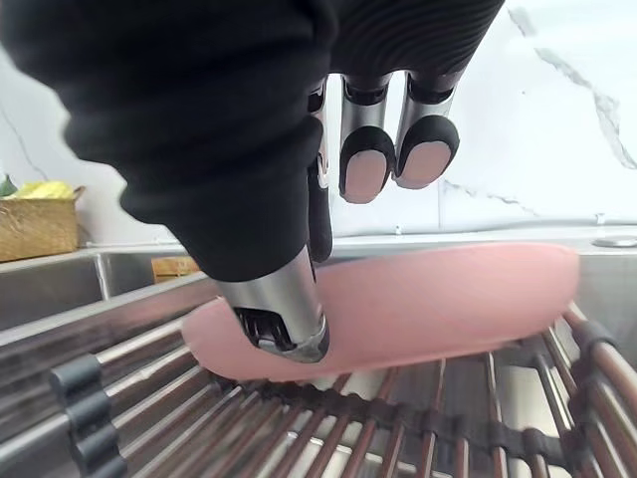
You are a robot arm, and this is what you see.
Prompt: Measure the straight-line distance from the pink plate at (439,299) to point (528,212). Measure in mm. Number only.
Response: 306

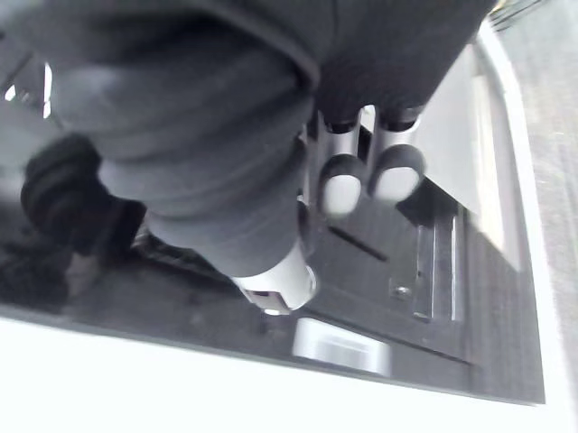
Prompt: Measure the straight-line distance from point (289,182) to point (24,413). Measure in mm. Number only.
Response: 115

